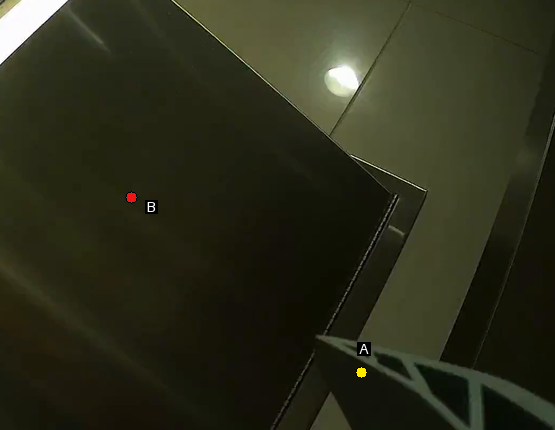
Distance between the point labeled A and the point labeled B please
A string stretched from the point labeled A to the point labeled B would measure 37.0 centimeters.
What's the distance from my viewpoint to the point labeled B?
The picture puts the point labeled B at a depth of 44.1 centimeters.
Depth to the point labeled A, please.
In camera coordinates, the point labeled A has a depth of 10.1 centimeters.
